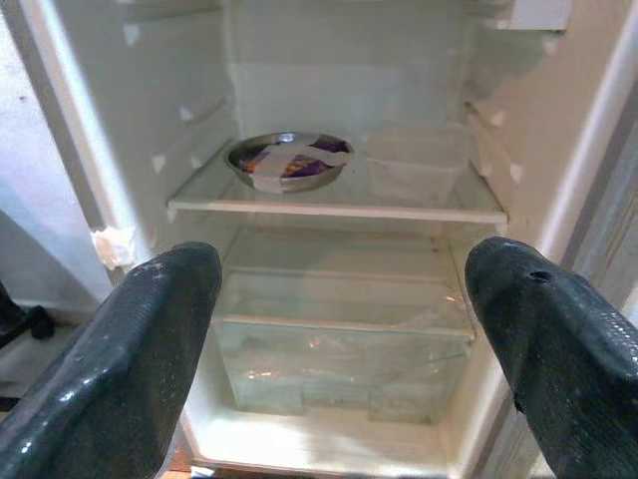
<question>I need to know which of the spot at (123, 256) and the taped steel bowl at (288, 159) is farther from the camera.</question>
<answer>My answer is the taped steel bowl at (288, 159).</answer>
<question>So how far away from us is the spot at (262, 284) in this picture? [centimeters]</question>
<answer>Roughly 66.6 centimeters.</answer>
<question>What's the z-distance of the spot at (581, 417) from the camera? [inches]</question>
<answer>The spot at (581, 417) sits about 2.5 inches away.</answer>
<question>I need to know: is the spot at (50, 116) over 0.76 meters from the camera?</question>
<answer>No.</answer>
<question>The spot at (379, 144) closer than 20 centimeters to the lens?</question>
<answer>No.</answer>
